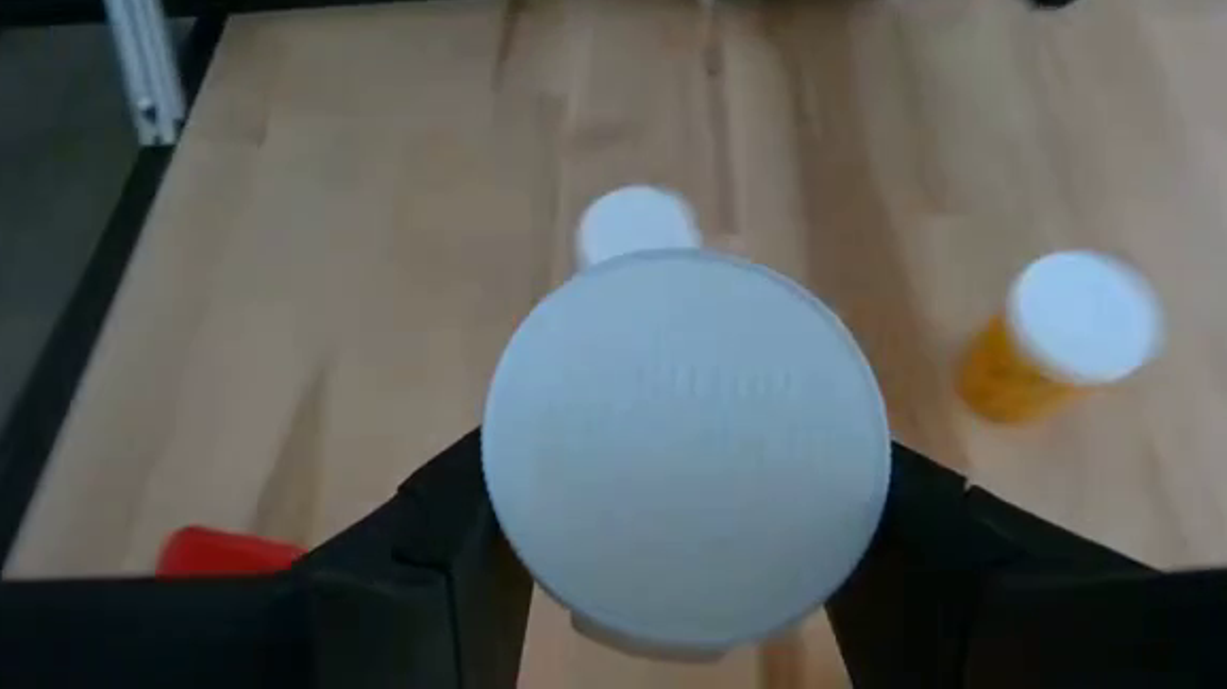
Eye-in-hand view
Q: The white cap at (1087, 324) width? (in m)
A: 0.049 metres
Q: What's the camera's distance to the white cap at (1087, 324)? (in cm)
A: 22.6 centimetres
